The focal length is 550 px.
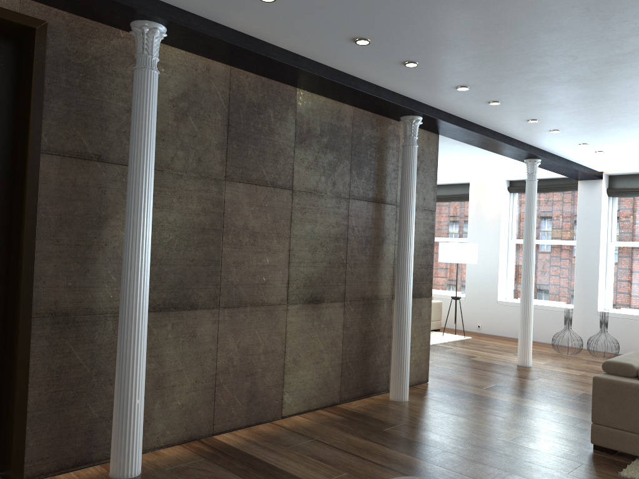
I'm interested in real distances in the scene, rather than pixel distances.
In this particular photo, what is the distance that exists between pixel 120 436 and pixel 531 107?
15.3 feet

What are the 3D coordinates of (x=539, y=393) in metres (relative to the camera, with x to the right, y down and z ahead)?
(2.45, 1.72, 6.17)

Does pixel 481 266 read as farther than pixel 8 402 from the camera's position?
Yes

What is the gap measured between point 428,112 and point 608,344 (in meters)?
5.95

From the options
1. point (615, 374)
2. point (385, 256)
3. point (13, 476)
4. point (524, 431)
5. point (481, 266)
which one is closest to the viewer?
point (13, 476)

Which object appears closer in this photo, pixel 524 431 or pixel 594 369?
pixel 524 431

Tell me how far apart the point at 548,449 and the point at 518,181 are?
23.5 ft

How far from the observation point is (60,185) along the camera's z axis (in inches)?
136

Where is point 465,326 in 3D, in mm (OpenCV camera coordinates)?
(2903, 1737, 11000)

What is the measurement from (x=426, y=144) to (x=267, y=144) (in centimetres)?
239

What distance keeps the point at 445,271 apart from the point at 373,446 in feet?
25.8

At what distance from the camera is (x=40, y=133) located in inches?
132

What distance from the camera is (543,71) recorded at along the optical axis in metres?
4.42

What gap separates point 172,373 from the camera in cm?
405

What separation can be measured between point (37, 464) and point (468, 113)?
4922 mm

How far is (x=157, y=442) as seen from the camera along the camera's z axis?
156 inches

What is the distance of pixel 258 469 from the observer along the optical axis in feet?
12.2

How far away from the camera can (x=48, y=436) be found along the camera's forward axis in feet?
11.3

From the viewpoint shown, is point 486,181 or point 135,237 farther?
point 486,181

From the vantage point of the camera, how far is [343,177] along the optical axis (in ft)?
17.5

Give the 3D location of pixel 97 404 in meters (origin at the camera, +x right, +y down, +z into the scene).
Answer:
(-1.47, 1.09, 3.65)

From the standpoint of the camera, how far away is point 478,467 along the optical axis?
12.9 feet

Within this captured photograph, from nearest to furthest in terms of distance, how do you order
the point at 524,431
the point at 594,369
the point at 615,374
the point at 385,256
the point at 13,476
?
1. the point at 13,476
2. the point at 615,374
3. the point at 524,431
4. the point at 385,256
5. the point at 594,369
